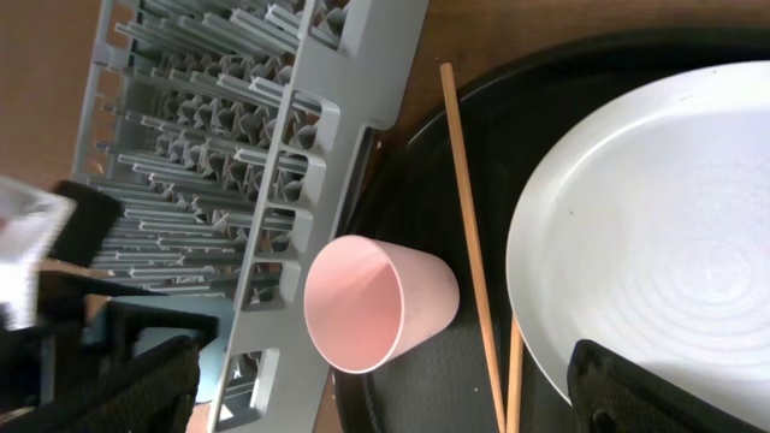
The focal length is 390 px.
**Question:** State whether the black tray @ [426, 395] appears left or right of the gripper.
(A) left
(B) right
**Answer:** B

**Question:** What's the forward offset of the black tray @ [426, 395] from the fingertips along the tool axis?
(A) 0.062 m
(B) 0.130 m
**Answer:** B

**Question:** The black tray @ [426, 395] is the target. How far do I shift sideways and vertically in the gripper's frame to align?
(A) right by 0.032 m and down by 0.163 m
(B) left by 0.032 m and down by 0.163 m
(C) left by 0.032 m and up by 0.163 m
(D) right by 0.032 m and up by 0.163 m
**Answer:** A

